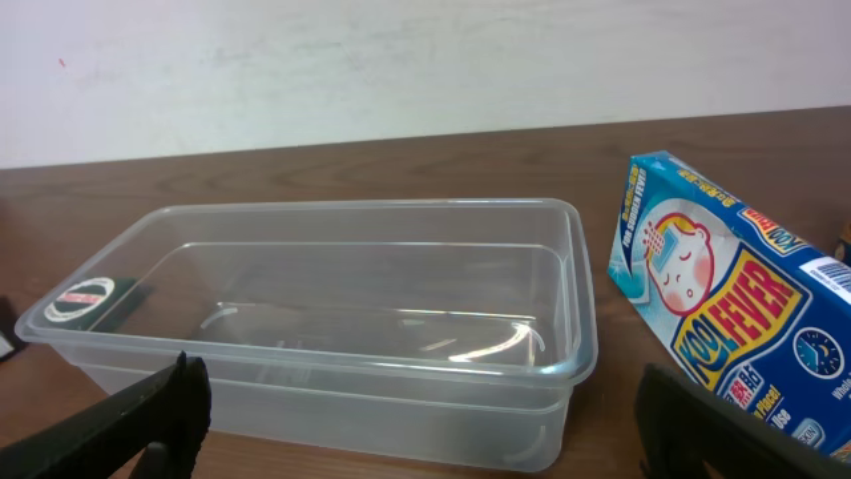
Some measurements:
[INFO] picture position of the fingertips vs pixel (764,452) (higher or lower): higher
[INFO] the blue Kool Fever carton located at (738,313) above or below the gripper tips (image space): above
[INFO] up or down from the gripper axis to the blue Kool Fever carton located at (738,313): down
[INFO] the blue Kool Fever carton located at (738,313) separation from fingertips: 20.3 centimeters
